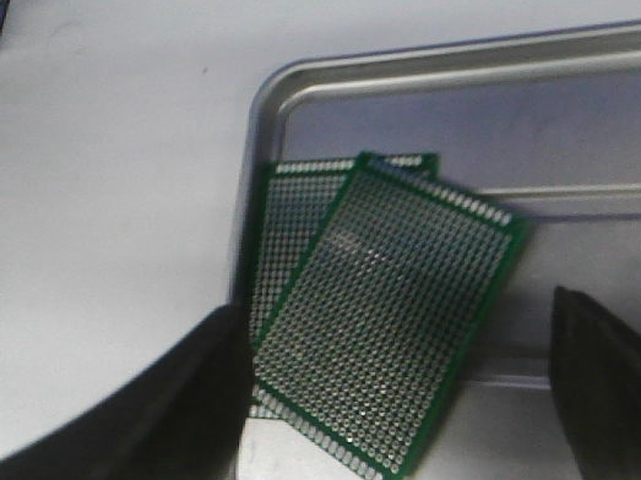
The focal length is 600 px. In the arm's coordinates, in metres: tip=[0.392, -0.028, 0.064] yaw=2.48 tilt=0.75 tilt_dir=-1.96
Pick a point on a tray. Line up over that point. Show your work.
Tray: at (633, 136)
Where the gripper would land: (455, 361)
Gap right in the picture: about 0.055 m
Gap up in the picture: about 0.059 m
Picture right, in the arm's axes = (cos(yaw), sin(yaw)) = (cos(2.48), sin(2.48)) = (-0.789, 0.614)
Picture up, in the arm's axes = (-sin(yaw), cos(yaw)) = (-0.614, -0.789)
Move = gap right * picture right + gap up * picture up = 0.055 * (-0.789, 0.614) + 0.059 * (-0.614, -0.789) = (-0.080, -0.013) m
New position = tip + move = (0.392, -0.028) + (-0.080, -0.013) = (0.312, -0.041) m
Length of the move = sqrt((-0.080)^2 + (-0.013)^2) = 0.081 m
Lined up before moving (within 0.02 m)? 0.081 >= 0.02, so no
